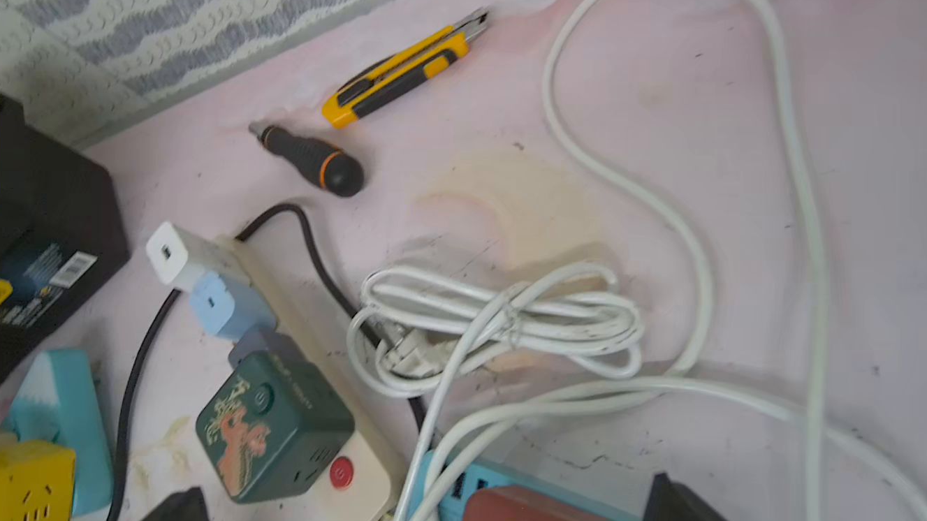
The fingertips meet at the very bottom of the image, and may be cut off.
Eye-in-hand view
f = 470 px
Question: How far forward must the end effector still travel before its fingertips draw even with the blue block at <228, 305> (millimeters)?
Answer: 194 millimetres

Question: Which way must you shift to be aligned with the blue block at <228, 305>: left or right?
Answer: left

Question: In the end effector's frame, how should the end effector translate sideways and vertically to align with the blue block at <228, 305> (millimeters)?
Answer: 127 millimetres to the left and 81 millimetres down

